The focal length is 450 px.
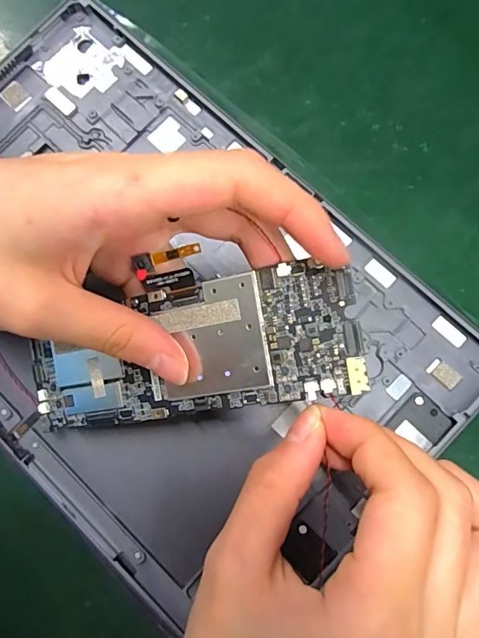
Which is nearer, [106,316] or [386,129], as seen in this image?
[106,316]

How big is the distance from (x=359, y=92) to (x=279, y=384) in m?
0.17

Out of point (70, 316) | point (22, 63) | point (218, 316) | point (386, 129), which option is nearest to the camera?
point (70, 316)

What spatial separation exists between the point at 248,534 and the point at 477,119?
0.753 ft

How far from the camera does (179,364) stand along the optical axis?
0.15 meters

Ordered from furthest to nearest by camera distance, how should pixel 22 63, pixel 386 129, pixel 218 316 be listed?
pixel 386 129
pixel 22 63
pixel 218 316

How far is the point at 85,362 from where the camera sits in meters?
0.17

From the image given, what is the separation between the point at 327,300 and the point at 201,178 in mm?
55

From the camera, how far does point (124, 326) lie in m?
0.14

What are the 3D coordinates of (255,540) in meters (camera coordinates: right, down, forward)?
(0.004, 0.063, 0.125)

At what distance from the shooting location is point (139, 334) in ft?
0.47

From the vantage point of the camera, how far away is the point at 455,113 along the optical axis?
239 millimetres

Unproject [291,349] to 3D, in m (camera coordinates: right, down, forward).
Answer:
(0.017, 0.010, 0.147)

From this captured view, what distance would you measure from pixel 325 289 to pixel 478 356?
0.09 m

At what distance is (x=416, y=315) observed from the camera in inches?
7.53

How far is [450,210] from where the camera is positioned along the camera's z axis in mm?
231

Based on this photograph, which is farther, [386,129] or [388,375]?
[386,129]

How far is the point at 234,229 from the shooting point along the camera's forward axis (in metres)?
0.15

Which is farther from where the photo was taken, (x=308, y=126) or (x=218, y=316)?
(x=308, y=126)

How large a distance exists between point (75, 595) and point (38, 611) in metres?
0.02

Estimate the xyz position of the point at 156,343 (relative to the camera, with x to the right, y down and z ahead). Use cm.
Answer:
(-2.8, 0.9, 14.6)

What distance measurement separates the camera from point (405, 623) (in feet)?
0.33
